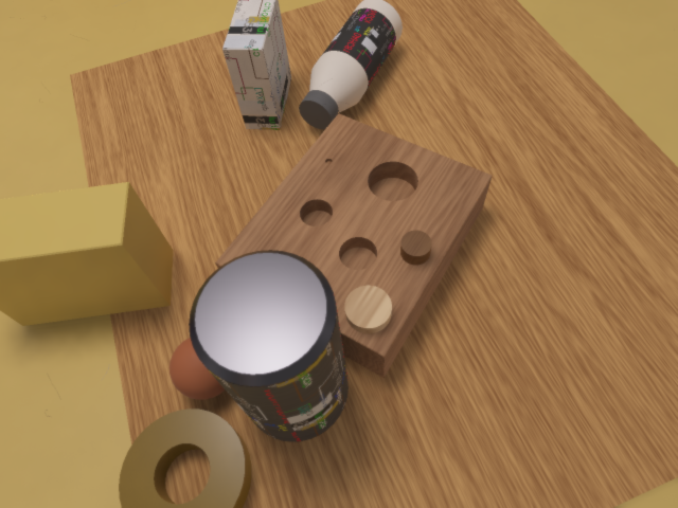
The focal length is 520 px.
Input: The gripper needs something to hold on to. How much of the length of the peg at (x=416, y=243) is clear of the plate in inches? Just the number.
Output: 0.4
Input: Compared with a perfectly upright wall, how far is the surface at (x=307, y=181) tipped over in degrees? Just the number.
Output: 90
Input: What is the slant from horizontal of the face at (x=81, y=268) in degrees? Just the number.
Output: 90
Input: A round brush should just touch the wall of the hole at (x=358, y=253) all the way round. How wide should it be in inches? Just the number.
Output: 1.0
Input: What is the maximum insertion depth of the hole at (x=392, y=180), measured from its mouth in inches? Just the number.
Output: 0.7
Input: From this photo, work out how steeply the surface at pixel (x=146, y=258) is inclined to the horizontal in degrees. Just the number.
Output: 90
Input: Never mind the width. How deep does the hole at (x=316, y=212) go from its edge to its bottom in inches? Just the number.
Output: 0.5
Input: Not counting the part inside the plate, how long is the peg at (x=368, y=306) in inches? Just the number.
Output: 0.3
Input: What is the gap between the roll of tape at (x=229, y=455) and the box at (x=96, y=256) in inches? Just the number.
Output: 3.2
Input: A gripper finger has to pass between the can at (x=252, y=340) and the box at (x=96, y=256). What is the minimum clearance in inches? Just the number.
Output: 3.1
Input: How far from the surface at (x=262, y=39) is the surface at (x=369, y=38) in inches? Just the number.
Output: 4.0
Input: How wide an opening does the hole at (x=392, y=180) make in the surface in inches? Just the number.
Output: 1.4
